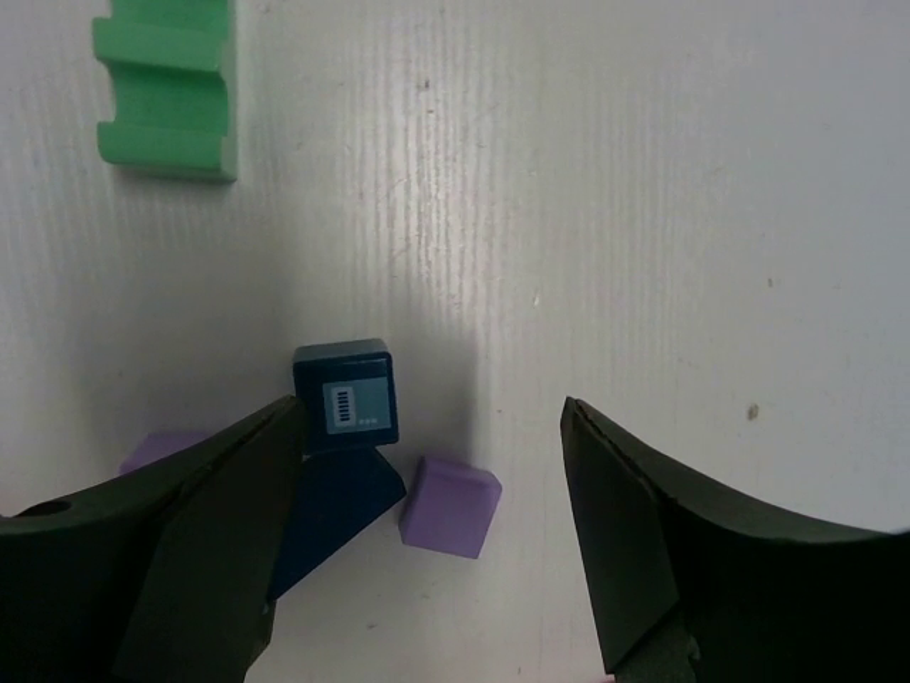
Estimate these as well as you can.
* **sideways offset of the purple cube at (447,518) from fingertips:** right by 0.3 centimeters
* **sideways offset of the blue cube at (343,380) from fingertips:** left by 2.7 centimeters
* **sideways offset of the green notched block at (168,56) from fingertips:** left by 6.9 centimeters
* **the blue cube at (343,380) approach depth from the gripper tips:** 1.7 centimeters
